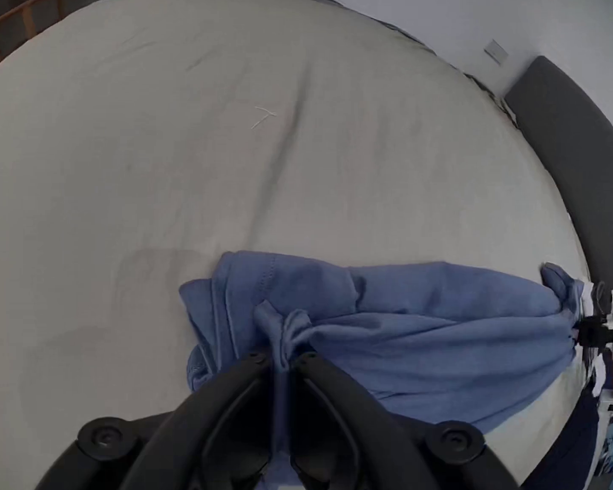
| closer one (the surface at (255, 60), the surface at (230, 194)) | surface at (230, 194) |
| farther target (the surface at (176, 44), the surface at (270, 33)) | surface at (270, 33) |
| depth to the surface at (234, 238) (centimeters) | 13 |
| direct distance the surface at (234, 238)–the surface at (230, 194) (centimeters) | 3 |
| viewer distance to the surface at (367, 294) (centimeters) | 14 |
